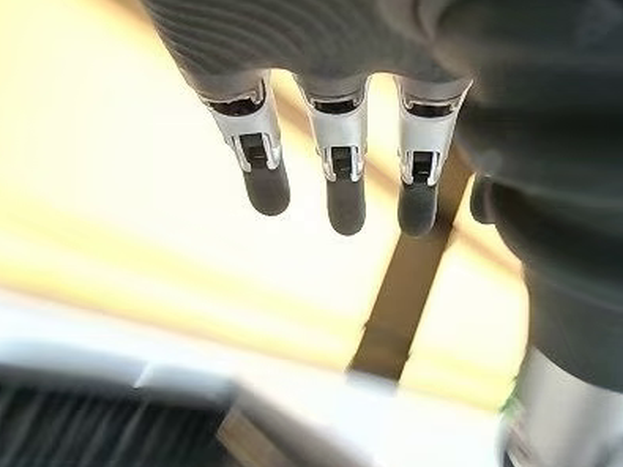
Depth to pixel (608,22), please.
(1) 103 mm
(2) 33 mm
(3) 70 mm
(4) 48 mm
4
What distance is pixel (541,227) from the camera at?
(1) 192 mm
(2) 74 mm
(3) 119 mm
2
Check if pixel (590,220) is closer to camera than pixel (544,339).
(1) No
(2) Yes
2
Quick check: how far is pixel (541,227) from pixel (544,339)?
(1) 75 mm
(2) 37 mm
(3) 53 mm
2
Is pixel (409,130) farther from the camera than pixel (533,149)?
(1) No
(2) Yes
2
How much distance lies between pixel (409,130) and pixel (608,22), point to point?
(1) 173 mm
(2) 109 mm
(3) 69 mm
2
